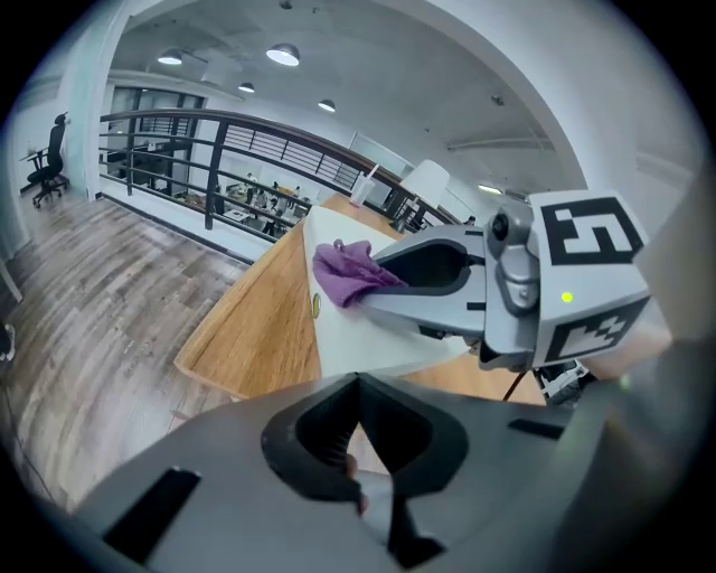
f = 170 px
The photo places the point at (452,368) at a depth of 10.5in.
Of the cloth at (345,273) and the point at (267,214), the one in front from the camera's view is the cloth at (345,273).
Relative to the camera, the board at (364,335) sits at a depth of 5.9in.
